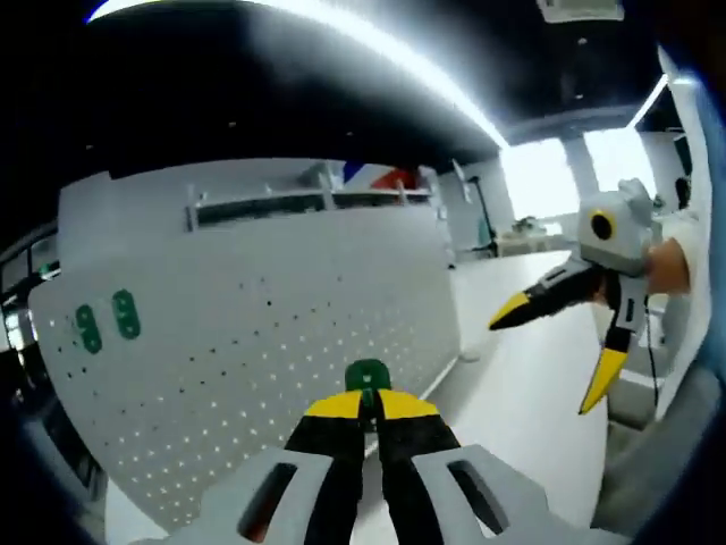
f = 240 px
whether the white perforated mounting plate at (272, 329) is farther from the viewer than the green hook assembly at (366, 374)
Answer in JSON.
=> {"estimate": true}
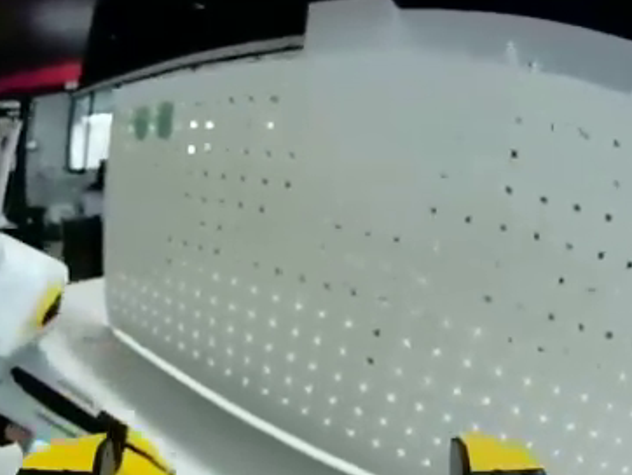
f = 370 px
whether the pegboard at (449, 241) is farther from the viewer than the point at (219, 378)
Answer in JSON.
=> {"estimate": false}
